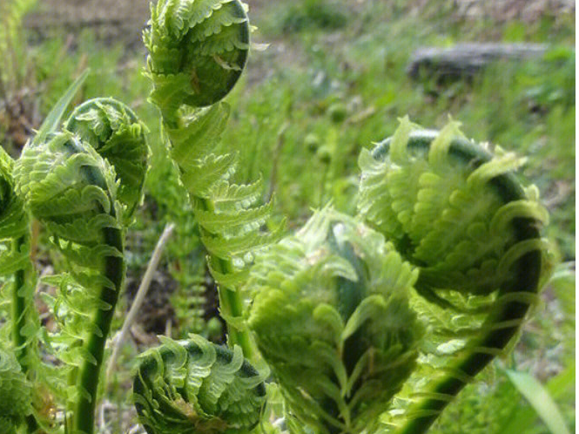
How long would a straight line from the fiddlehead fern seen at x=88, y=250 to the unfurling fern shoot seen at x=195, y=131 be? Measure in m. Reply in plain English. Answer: The straight-line distance between the fiddlehead fern seen at x=88, y=250 and the unfurling fern shoot seen at x=195, y=131 is 0.047 metres.
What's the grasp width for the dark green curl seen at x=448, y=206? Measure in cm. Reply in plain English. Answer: The real-world width of the dark green curl seen at x=448, y=206 is close to 4.1 centimetres.
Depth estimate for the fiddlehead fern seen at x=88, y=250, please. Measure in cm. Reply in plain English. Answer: In camera coordinates, the fiddlehead fern seen at x=88, y=250 has a depth of 34.7 centimetres.
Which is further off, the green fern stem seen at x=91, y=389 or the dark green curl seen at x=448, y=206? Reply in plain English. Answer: Between the green fern stem seen at x=91, y=389 and the dark green curl seen at x=448, y=206, the more distant from the lens is the green fern stem.
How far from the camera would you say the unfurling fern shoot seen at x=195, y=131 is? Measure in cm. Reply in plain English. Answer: The unfurling fern shoot seen at x=195, y=131 appears at a camera distance of 36.7 centimetres.
